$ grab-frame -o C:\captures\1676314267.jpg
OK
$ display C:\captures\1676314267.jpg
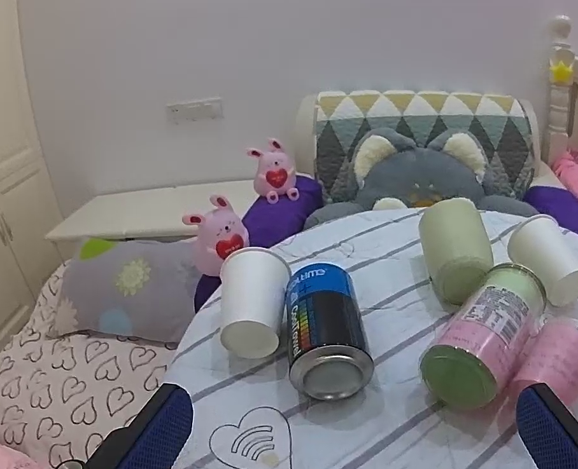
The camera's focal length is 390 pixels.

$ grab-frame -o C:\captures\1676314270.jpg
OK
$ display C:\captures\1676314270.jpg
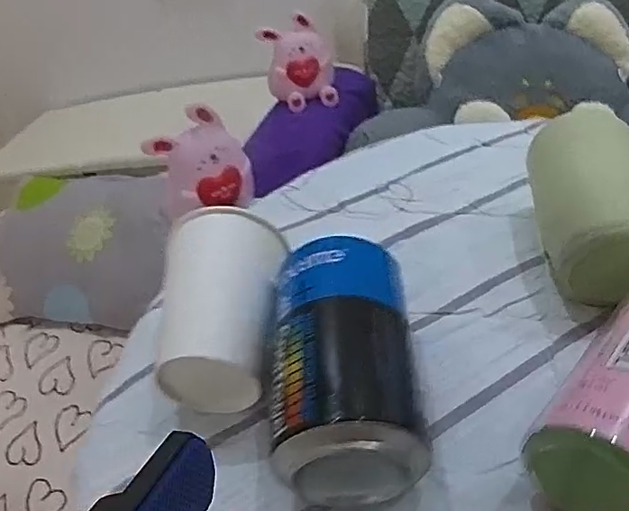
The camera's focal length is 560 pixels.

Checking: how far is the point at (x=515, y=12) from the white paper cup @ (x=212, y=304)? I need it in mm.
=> I get 821 mm.
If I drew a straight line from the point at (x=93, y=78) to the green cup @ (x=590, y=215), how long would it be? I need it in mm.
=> approx 1578 mm
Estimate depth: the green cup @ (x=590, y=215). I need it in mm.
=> About 258 mm from the camera.
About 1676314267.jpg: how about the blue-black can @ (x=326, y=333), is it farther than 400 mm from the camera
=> no
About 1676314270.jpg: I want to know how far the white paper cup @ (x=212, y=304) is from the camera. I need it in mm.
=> Close to 259 mm.
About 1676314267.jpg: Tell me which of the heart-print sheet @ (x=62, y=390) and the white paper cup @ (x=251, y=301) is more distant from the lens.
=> The heart-print sheet sits farther back.
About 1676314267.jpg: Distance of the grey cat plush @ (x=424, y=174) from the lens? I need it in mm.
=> It's 964 mm away.
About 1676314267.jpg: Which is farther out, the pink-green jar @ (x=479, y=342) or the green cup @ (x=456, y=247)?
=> The green cup is farther.
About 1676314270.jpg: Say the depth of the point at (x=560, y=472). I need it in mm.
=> 178 mm.
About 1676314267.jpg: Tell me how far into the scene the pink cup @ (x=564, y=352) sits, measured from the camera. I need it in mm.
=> That's 220 mm.
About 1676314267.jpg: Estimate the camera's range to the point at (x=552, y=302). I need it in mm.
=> It's about 329 mm away.
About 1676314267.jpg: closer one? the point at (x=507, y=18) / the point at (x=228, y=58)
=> Pretty sure it's the point at (x=507, y=18).
